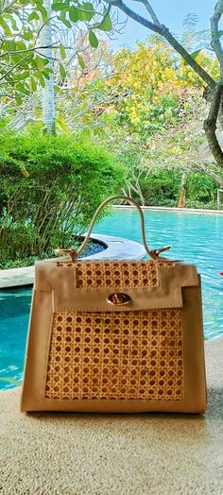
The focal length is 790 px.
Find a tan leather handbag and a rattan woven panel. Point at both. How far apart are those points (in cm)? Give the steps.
Tan leather handbag: at (115, 334), depth ≈ 116.9 cm
Rattan woven panel: at (116, 355), depth ≈ 116.7 cm
Offset in the image plane ≈ 3.1 cm
Depth offset = 116.9 - 116.7 = 0.2 cm
Distance = √(offset in the image plane² + depth offset²) = √(3.1² + 0.2²) = 3.1 cm
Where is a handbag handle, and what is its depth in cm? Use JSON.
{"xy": [108, 200], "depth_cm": 125.6}
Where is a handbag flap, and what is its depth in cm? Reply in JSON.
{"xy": [114, 281], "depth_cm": 118.6}
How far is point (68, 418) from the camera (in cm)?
118.5
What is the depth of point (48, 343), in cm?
116.3
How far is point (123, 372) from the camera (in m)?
1.166
